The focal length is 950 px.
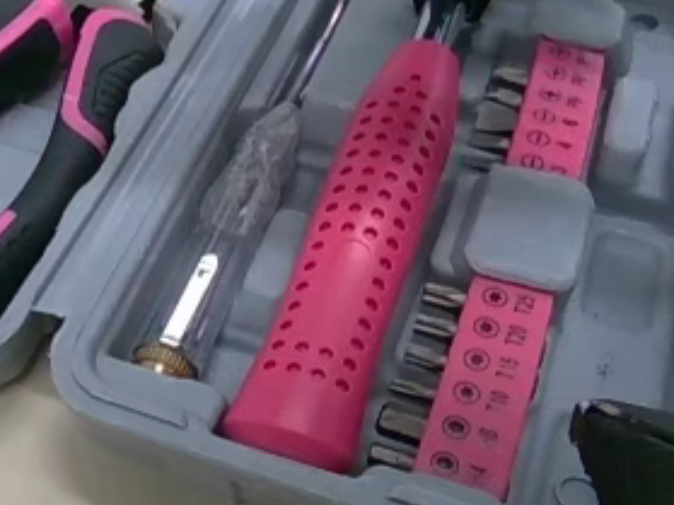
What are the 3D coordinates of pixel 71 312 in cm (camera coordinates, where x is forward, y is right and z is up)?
(17.0, -4.9, -1.1)

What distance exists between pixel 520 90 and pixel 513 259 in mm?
60

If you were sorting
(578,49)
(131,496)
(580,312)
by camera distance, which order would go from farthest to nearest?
1. (578,49)
2. (580,312)
3. (131,496)

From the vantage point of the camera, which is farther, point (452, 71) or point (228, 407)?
point (452, 71)

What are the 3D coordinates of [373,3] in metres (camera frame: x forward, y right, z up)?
(0.244, 0.008, 0.060)

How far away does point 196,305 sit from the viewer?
7.14 inches

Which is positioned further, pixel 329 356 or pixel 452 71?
pixel 452 71

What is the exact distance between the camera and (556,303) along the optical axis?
0.624ft

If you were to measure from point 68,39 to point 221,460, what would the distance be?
0.417 feet

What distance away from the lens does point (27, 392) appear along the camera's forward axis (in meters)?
0.181

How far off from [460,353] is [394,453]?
0.94 inches

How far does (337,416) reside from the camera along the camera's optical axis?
6.40 inches

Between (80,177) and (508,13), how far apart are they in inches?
4.44

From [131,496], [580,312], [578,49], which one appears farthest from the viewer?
[578,49]

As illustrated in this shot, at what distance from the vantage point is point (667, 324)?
195mm

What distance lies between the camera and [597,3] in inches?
9.43

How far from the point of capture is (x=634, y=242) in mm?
211

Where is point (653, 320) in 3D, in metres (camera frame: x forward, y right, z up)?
(0.196, 0.061, -0.014)

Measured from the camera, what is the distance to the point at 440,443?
0.545 feet

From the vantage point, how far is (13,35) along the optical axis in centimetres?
22.2

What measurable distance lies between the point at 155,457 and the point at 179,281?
0.039 meters

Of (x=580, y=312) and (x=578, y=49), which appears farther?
(x=578, y=49)

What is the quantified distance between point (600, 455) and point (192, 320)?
0.095 m
